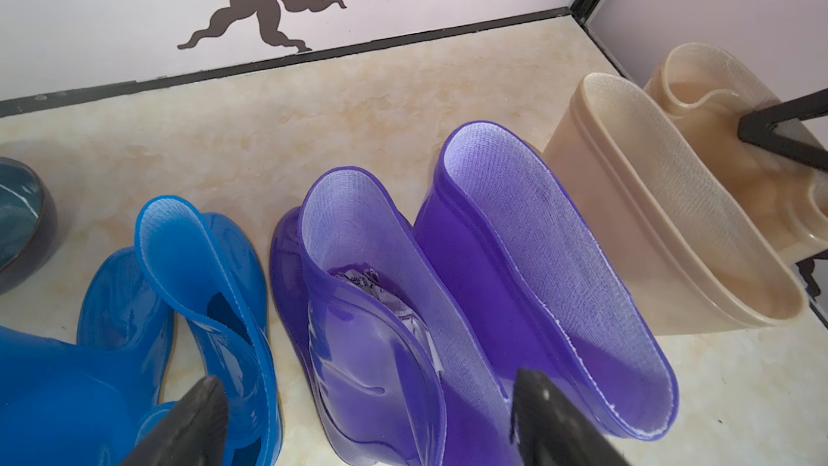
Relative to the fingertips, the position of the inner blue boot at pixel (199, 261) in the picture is higher.
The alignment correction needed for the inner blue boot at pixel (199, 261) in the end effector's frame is 77 mm to the left and 31 mm down.
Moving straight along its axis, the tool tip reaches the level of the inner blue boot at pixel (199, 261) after 87 mm.
